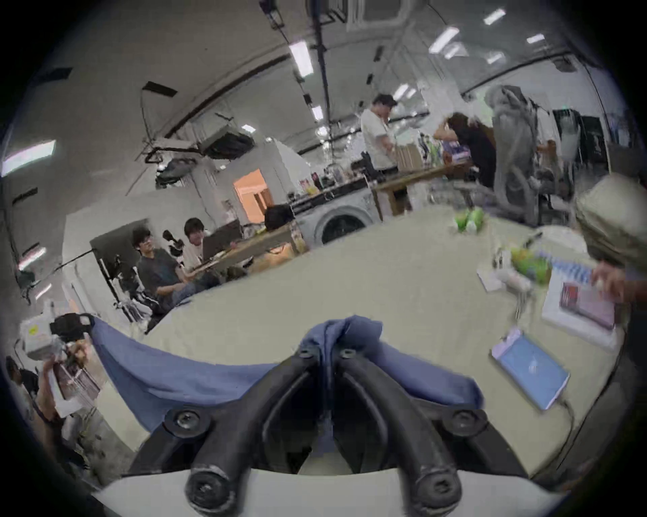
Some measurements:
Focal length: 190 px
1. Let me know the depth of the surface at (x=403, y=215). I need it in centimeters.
104.9
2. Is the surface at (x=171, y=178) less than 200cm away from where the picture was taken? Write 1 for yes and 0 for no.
0
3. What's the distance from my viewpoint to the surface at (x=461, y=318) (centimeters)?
29.4
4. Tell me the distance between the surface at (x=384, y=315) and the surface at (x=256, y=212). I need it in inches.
263.5
